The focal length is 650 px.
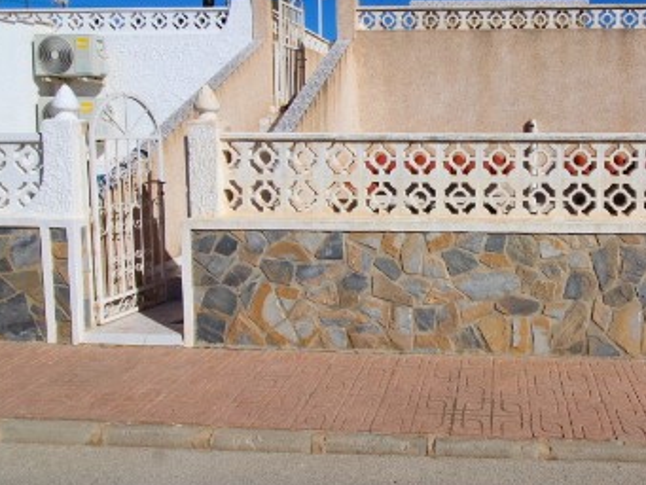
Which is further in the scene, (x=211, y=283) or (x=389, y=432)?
(x=211, y=283)

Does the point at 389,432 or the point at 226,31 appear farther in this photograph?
the point at 226,31

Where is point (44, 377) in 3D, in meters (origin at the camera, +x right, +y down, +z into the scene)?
(-1.91, 0.93, 5.29)

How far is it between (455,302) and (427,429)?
49.9 inches

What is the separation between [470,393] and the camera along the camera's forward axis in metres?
4.40

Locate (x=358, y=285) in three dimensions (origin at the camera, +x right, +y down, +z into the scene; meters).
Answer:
(0.30, 0.32, 5.18)

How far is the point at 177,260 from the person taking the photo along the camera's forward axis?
7.79 meters

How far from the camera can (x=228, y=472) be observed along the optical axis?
388 centimetres

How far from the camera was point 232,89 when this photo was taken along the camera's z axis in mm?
8586

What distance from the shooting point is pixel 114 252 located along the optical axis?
255 inches

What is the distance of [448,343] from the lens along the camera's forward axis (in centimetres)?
507

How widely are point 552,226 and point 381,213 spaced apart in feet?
4.35

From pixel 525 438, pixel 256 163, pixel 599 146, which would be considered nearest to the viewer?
pixel 525 438

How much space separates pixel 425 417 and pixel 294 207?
2.00 metres

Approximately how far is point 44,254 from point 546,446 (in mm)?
4269

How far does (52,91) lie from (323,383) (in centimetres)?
930

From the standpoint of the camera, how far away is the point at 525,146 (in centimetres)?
481

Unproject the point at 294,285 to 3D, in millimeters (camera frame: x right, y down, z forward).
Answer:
(-188, 321, 5327)

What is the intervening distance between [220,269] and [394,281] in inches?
54.5

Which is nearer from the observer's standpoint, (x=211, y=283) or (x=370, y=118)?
(x=211, y=283)

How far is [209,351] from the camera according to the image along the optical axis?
5576mm

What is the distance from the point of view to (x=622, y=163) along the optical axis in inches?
183

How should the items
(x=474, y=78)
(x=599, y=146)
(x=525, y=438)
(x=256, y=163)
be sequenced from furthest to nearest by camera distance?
(x=474, y=78) → (x=256, y=163) → (x=599, y=146) → (x=525, y=438)
